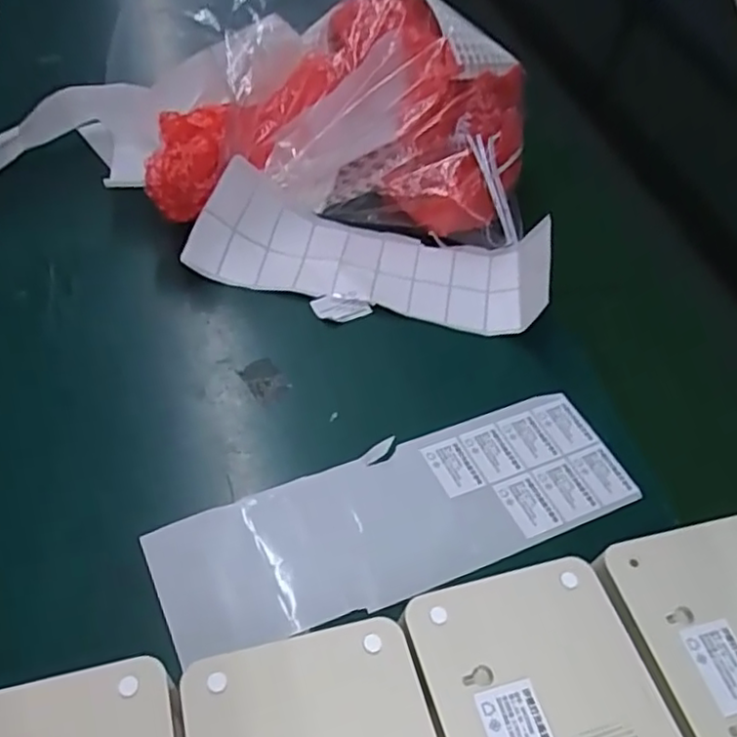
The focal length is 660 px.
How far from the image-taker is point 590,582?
0.33 m

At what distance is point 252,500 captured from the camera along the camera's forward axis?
38.7 centimetres

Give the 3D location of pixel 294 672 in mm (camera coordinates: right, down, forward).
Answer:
(-33, 135, 283)

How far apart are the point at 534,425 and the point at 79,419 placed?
30.2 centimetres

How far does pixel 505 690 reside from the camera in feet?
0.94

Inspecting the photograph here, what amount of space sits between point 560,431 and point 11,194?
0.46 metres

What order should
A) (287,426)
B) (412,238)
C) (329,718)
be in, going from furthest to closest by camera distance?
(412,238) > (287,426) > (329,718)

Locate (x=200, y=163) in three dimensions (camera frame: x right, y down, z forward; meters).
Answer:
(-0.121, -0.147, 0.487)

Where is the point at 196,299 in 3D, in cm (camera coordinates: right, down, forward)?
(-12.7, -5.1, 49.1)

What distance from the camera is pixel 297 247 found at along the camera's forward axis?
538 mm

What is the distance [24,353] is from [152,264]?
0.366 feet

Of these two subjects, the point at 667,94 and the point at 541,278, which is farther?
the point at 667,94

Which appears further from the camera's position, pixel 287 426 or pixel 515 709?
pixel 287 426

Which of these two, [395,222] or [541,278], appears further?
[395,222]

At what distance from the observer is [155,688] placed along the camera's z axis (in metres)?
0.27

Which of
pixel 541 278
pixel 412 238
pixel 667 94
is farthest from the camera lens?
pixel 667 94

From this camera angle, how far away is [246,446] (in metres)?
0.42

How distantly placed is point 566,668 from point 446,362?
0.23m

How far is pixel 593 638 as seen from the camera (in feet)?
1.01

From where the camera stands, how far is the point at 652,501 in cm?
42.8

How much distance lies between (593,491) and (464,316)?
6.44 inches

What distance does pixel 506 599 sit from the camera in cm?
31.7

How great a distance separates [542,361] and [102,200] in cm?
36.0
